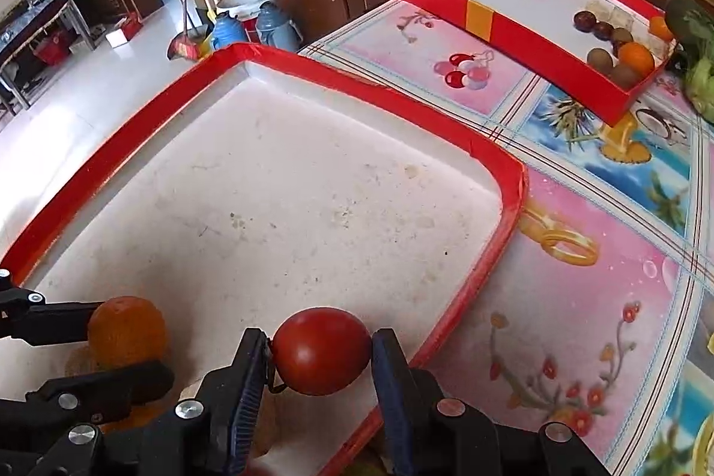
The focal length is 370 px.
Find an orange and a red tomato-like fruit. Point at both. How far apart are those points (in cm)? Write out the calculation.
Orange: at (125, 330), depth ~ 12.9 cm
Red tomato-like fruit: at (322, 346), depth ~ 10.8 cm
Offset across the image ~ 7.7 cm
Depth offset = 12.9 - 10.8 = 2.1 cm
Distance = sqrt(offset across the image**2 + depth offset**2) = sqrt(7.7**2 + 2.1**2) = 8.0 cm
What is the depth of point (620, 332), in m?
0.122
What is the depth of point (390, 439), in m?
0.080
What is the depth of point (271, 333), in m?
0.152
